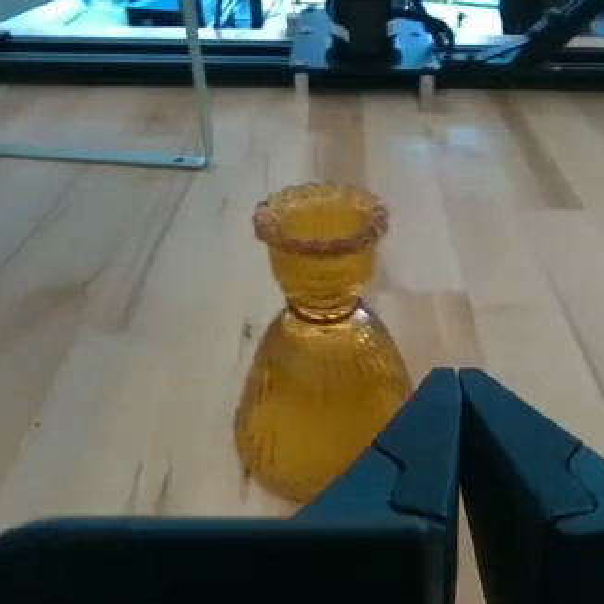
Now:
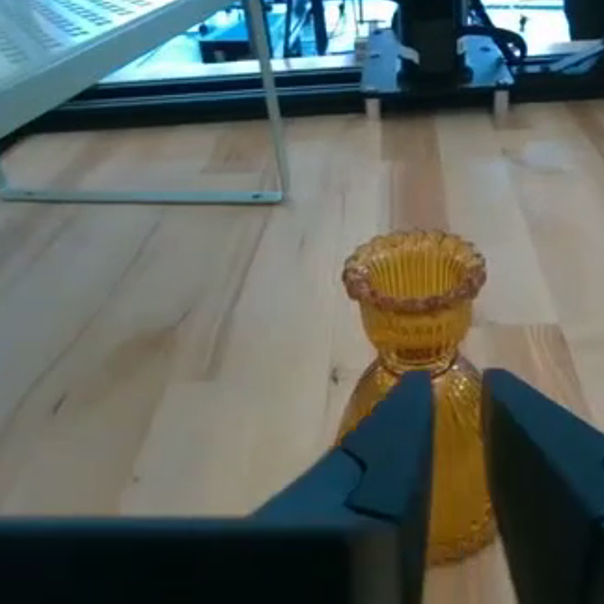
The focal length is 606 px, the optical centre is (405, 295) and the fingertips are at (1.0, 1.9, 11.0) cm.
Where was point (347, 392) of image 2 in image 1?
[256, 341]
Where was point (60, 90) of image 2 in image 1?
out of view
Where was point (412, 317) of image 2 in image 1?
[317, 259]
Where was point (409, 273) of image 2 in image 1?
[316, 217]
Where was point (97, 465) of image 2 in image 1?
out of view
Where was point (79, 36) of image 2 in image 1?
out of view
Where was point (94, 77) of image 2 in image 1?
[3, 14]
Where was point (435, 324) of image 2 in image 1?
[339, 268]
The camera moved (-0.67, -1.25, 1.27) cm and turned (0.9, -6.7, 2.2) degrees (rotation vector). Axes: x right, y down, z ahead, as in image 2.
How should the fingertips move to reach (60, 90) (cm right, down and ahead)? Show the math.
In image 1: out of view, so can't triangulate
Estimated depth ~ 19.0 cm
Right of the camera = (x - centre x) * depth / focal length = (60 - 405) * 19.0 / 606 = -10.8 cm
Down from the camera = (y - centre y) * depth / focal length = (90 - 295) * 19.0 / 606 = -6.4 cm
From the fingertips = (right, down, depth) - fingertips = (-10.8, -6.4, 19.0) - (1.0, 1.9, 11.0) = (-11.8, -8.3, 8.0) cm
Would the fingertips close on that exact spot? no
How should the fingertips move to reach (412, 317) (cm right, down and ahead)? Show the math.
In image 1: (317, 259)
Lens distortion: small
With the camera's turn undone = (317, 259) rotated by (-0.9, 6.7, -2.2) degrees = (387, 271)
Parallax in y = 271 - 317 = -46 px
Pixels from centre = 271 - 295 = -24 px
Depth = (focal length * move down - pixels from centre * move ahead) / parallax = (606 * (-1.25) - (-24) * 1.27) / (-46) = (-757.5 - (-30.48)) / (-46) = -727.02 / (-46) = 15.8 cm
Right of the camera = (x - centre x) * depth / focal length = (412 - 405) * 15.8 / 606 = 0.2 cm
Down from the camera = (y - centre y) * depth / focal length = (317 - 295) * 15.8 / 606 = 0.6 cm
From the fingertips = (right, down, depth) - fingertips = (0.2, 0.6, 15.8) - (1.0, 1.9, 11.0) = (-0.8, -1.3, 4.8) cm
Would the fingertips close on that exact spot? no
